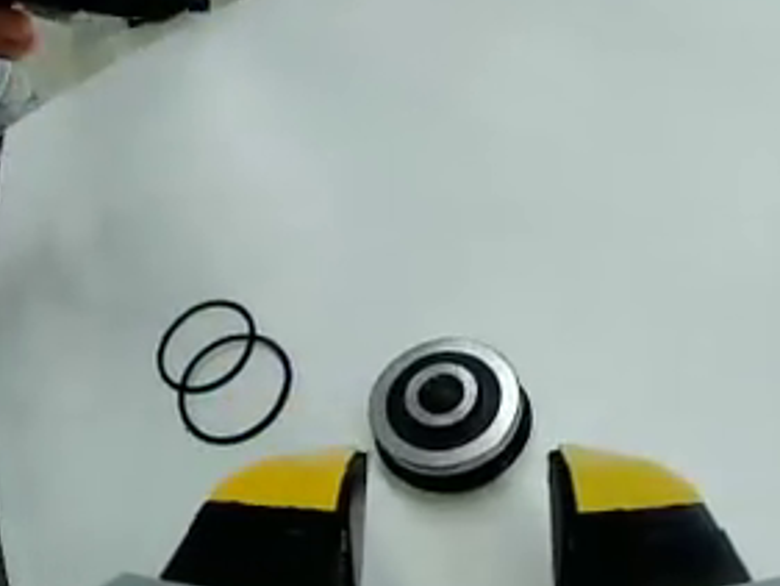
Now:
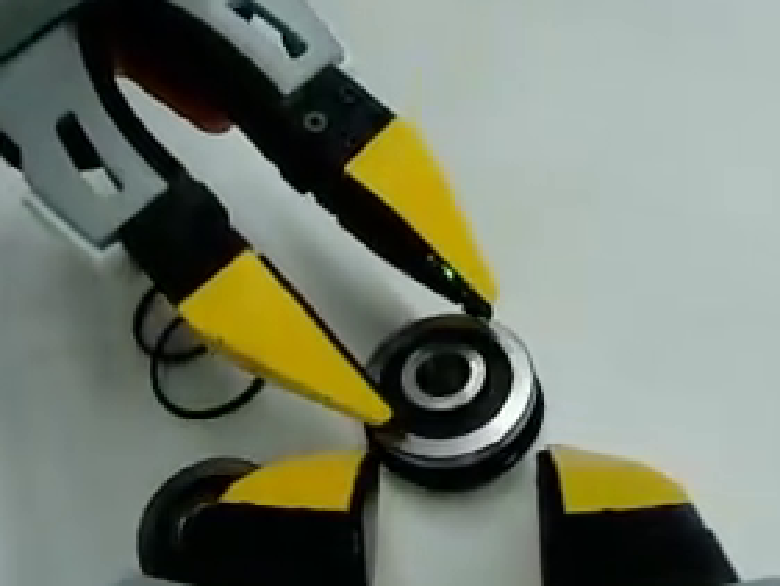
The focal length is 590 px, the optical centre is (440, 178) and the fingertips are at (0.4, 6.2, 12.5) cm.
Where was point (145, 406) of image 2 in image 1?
[177, 436]
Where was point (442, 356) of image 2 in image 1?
[440, 377]
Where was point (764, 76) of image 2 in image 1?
[739, 85]
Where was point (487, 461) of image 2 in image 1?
[482, 468]
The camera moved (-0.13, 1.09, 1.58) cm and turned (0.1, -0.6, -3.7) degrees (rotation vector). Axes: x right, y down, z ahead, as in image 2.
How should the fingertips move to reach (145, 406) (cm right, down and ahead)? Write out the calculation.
Same point in image 1: (177, 436)
Lens distortion: large, but it mostly cancels out here
Corrected for the turn = (177, 436) rotated by (-0.1, 0.6, 3.7) degrees = (168, 419)
Disparity in x = 168 - 145 = 23 px
Pixels from centre = 168 - 440 = -272 px
Depth = (focal length * move right - pixels from centre * move ahead) / disparity = (590 * (-0.13) - (-272) * 1.58) / 23 = (-76.7 - (-429.76)) / 23 = 353.06 / 23 = 15.4 cm
Right of the camera: about -9.0 cm
Down from the camera: about 6.9 cm
Offset = (right, down, depth) - fingertips = (-9.0, 6.9, 15.4) - (0.4, 6.2, 12.5) = (-9.4, 0.7, 2.9) cm
Between the fingers? no
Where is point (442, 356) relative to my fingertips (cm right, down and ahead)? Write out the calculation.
Same point in image 1: (440, 377)
Lens distortion: too large to triangulate
Depth: about 13.1 cm
Right of the camera: about 0.1 cm
Down from the camera: about 4.1 cm
Offset = (right, down, depth) - fingertips = (0.1, 4.1, 13.1) - (0.4, 6.2, 12.5) = (-0.3, -2.1, 0.6) cm
Between the fingers? no
